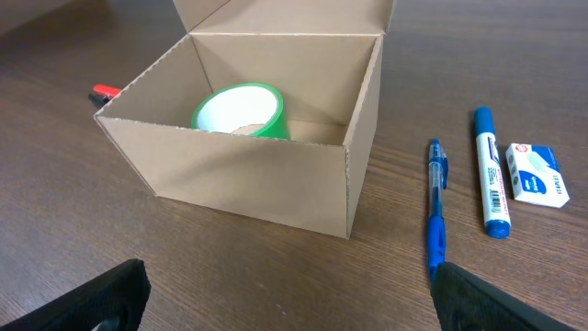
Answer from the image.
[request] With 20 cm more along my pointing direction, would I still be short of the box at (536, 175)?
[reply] no
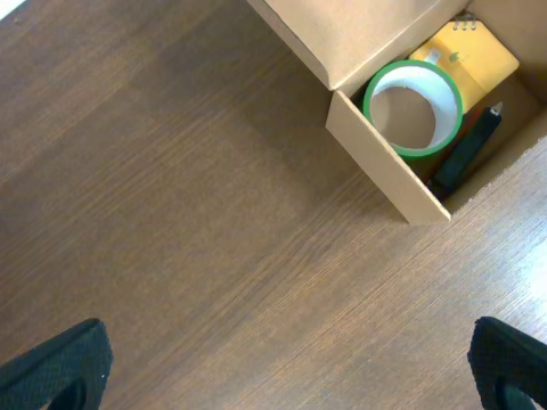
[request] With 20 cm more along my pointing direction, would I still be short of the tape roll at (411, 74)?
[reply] yes
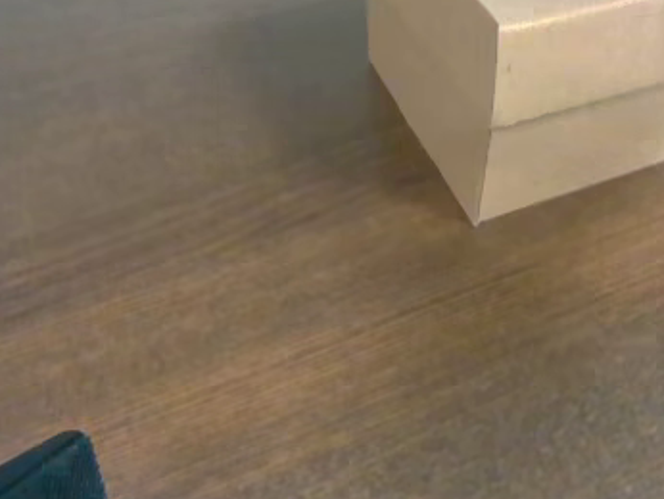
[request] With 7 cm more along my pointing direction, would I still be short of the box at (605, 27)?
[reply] yes
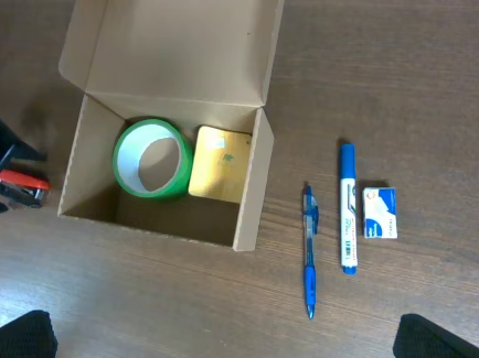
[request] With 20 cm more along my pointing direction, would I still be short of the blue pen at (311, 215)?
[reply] yes
